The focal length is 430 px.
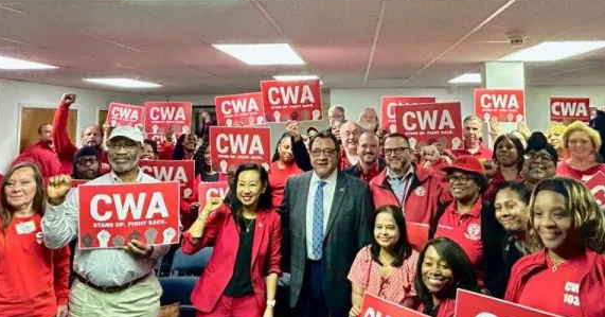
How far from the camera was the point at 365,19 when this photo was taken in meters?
4.15

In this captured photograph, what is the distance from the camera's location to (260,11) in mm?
3948

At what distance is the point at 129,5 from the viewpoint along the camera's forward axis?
3916mm

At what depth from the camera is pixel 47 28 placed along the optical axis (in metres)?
4.74

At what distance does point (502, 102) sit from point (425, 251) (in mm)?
3967

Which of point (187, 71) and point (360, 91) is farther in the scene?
point (360, 91)

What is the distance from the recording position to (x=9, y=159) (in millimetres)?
8935

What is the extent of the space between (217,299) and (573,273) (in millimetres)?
1838

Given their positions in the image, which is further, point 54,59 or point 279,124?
point 279,124

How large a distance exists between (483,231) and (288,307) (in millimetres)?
1463

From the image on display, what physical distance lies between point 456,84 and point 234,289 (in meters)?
8.23

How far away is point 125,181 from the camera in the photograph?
8.48 ft

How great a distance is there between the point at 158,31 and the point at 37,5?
1063 millimetres

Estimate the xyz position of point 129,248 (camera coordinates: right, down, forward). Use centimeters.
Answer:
(-89, 48, 234)

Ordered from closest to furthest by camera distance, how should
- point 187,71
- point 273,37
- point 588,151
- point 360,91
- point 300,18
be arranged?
1. point 588,151
2. point 300,18
3. point 273,37
4. point 187,71
5. point 360,91

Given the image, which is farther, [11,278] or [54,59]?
[54,59]

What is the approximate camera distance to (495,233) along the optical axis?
229 cm

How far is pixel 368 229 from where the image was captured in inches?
100

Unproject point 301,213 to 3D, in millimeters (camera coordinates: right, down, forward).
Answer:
(4, 352, 2687)

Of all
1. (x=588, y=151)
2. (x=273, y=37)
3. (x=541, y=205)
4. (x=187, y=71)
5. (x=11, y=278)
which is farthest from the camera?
(x=187, y=71)

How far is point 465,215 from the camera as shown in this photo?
2391mm

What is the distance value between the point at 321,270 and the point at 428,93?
8172 mm

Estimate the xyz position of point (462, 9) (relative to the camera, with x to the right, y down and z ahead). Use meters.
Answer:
(1.43, -1.32, 3.74)
